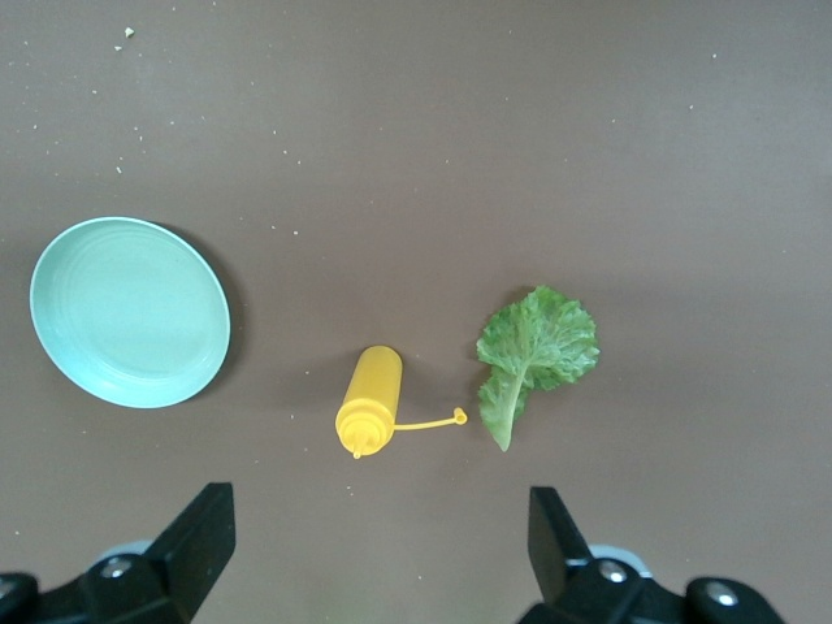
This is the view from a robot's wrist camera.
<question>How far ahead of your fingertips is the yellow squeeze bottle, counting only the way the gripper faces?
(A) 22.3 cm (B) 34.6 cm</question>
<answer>A</answer>
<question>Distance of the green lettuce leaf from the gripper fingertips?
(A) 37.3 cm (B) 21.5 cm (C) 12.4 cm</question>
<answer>A</answer>
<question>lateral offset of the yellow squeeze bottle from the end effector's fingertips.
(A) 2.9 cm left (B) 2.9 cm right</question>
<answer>A</answer>
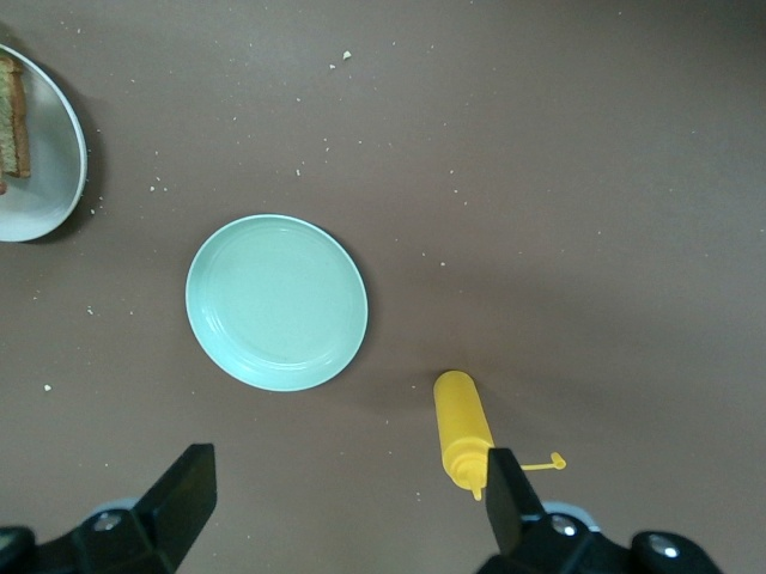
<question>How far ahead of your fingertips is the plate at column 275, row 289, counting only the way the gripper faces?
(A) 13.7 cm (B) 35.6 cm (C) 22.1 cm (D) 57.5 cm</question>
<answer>B</answer>
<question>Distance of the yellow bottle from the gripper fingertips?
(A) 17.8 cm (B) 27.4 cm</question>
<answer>B</answer>
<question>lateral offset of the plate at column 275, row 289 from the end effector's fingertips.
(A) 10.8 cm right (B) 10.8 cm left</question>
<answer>B</answer>
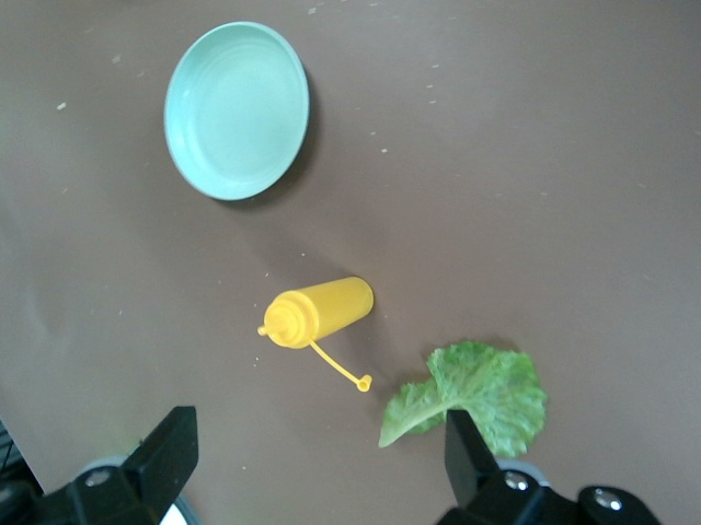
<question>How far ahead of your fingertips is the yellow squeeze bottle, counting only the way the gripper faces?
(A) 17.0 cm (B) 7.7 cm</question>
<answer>A</answer>
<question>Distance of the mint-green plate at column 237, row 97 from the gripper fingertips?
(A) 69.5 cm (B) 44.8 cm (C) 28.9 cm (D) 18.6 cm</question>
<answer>B</answer>
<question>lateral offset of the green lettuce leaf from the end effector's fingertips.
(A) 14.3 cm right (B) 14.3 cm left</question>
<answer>A</answer>
